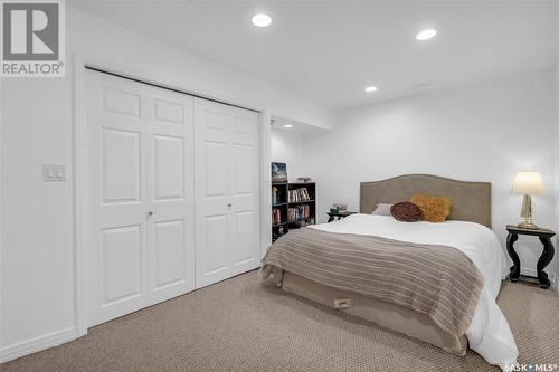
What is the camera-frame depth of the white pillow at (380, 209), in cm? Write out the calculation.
Opposite edges: (371, 212), (390, 214)
True size across the view ~ 28.2 cm
Size in pixels = sqrt((390 - 371)**2 + (214 - 212)**2) = 19 px
Focal length ~ 270 px
Depth = focal length * true size / size in pixels = 270 * 28.2 / 19 = 400.7 cm
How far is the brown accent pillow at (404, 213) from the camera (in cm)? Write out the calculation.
Opposite edges: (390, 211), (422, 211)
True size across the view ~ 39.7 cm
Size in pixels = 422 - 390 = 32 px
Depth = focal length * true size / size in pixels = 270 * 39.7 / 32 = 335.0 cm
